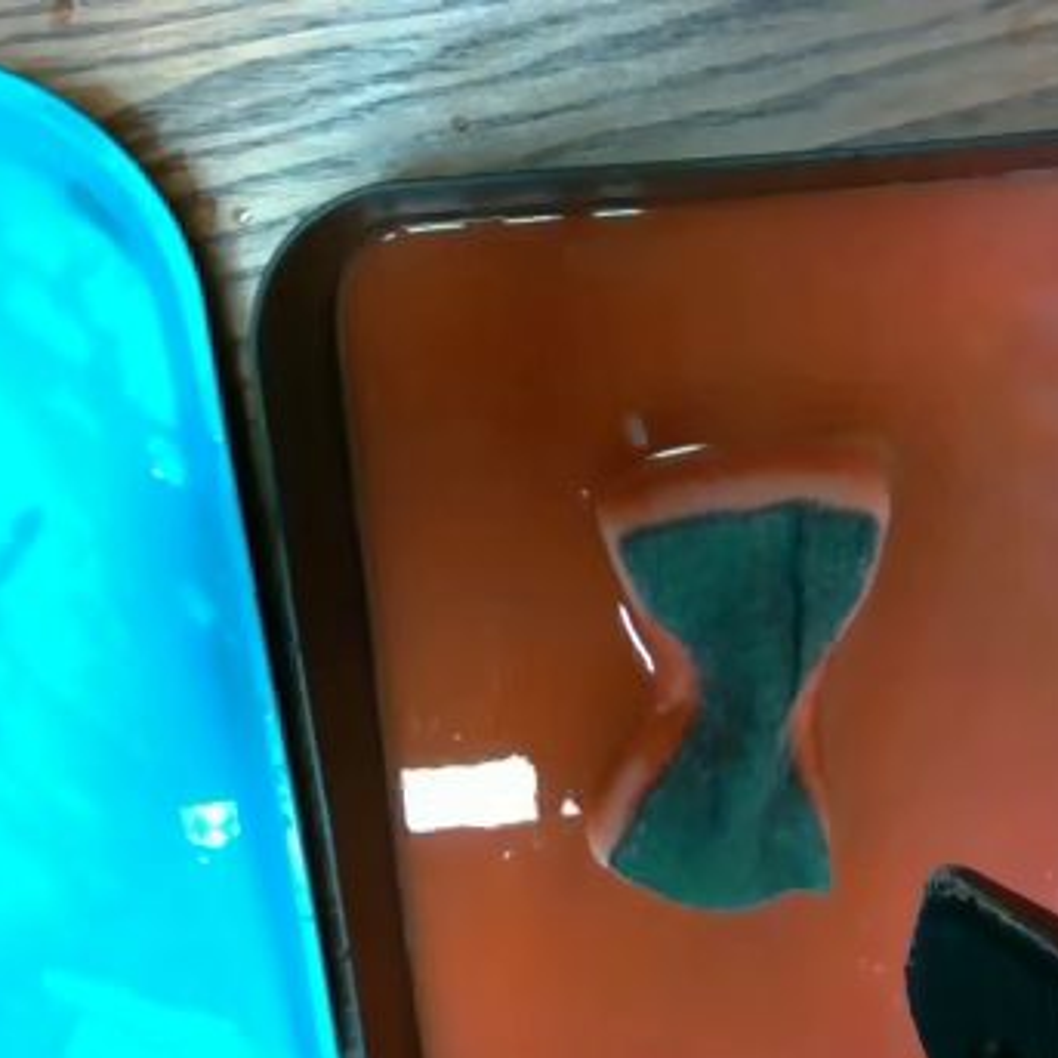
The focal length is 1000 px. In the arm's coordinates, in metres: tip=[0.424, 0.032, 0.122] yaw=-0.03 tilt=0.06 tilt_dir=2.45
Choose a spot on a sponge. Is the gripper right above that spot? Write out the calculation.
Sponge: at (738, 535)
Spot straight below the gripper: (459, 496)
Error right in the image ≈ 0.051 m
Error up in the image ≈ 0.003 m
Image right, in the arm's axes = (cos(yaw), sin(yaw)) = (cos(-0.03), sin(-0.03)) = (1.000, -0.030)
Image up, in the arm's axes = (-sin(yaw), cos(yaw)) = (0.030, 1.000)
Move = error right × image right + error up × image up = 0.051 × (1.000, -0.030) + 0.003 × (0.030, 1.000) = (0.051, 0.001) m
Goal = tip + move = (0.424, 0.032) + (0.051, 0.001) = (0.475, 0.033) m
Distance to move = √(0.051² + 0.001²) = 0.051 m
Lined up (within 0.02 m)? 0.051 ≥ 0.02, so no
